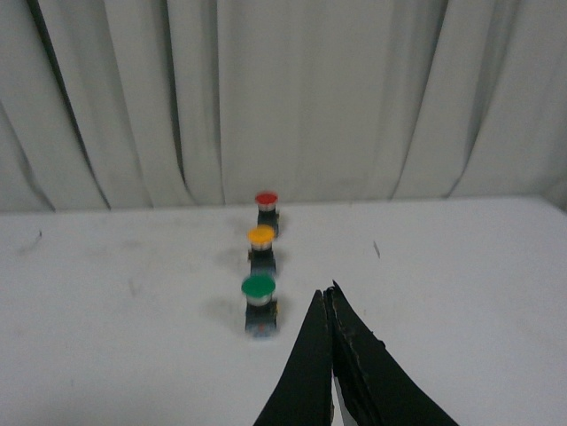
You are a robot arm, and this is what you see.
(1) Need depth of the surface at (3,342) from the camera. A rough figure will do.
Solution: Approximately 0.42 metres
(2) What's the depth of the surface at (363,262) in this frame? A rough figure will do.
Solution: Approximately 0.54 metres
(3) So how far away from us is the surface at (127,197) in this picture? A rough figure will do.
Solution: Approximately 0.68 metres
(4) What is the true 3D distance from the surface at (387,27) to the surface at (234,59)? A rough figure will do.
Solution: Approximately 0.23 metres
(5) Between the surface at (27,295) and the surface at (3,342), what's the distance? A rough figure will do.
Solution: Approximately 0.09 metres
